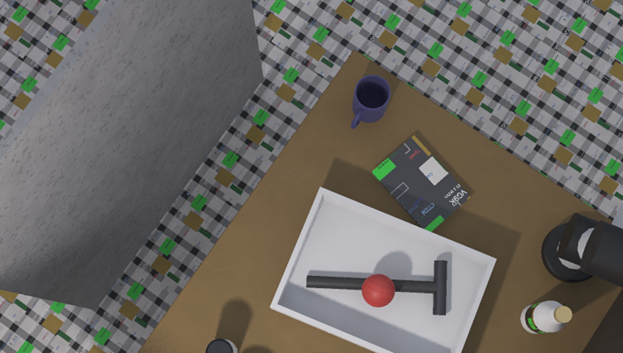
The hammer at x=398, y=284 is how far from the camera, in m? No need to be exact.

Approximately 2.0 m.

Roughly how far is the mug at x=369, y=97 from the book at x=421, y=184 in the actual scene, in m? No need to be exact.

Approximately 0.2 m.

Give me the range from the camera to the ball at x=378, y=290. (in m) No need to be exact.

Approximately 2.0 m.

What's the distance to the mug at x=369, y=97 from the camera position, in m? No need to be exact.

Approximately 2.1 m.

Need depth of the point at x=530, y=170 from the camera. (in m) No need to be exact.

Approximately 2.1 m.

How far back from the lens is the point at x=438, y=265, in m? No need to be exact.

Approximately 2.0 m.

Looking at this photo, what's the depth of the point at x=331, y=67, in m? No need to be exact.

Approximately 3.0 m.

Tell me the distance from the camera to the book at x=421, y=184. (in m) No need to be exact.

Approximately 2.1 m.

